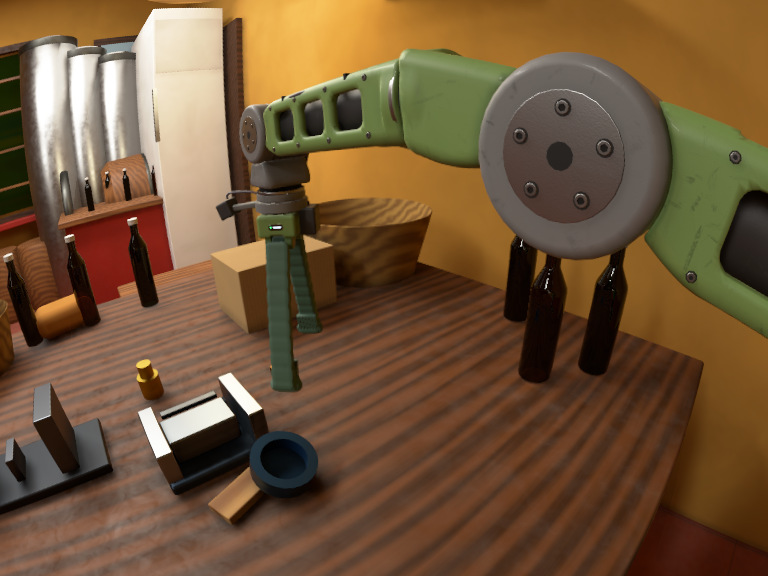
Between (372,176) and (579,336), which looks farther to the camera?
(372,176)

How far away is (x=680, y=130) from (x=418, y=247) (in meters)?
1.211

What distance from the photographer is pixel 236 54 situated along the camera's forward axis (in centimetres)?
261.9

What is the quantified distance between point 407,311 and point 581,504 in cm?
73.3

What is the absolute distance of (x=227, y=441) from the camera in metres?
0.626

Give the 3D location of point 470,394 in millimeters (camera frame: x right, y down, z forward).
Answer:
(177, 218, 788)

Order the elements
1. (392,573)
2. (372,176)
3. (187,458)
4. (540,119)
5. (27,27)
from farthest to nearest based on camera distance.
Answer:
(27,27) > (372,176) > (187,458) > (392,573) > (540,119)

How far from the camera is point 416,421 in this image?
71.9 centimetres

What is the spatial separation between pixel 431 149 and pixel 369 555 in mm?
502

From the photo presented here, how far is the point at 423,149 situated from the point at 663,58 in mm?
1169

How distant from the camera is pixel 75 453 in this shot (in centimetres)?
53.0

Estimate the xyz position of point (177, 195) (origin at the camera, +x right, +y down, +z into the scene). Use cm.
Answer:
(-165.4, -74.1, 285.4)

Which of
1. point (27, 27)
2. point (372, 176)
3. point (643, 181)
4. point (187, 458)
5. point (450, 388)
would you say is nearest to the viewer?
point (643, 181)

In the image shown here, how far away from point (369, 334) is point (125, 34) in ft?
14.392

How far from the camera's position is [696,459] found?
3.492ft

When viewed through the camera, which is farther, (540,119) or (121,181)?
(121,181)

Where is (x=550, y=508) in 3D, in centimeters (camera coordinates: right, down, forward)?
(25.4, 33.6, 51.0)

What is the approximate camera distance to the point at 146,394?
744mm

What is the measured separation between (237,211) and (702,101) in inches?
48.91

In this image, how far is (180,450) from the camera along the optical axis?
56.4cm

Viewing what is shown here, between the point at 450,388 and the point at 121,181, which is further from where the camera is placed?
the point at 121,181

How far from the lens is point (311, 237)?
1.270 m

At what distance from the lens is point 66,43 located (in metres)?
2.309
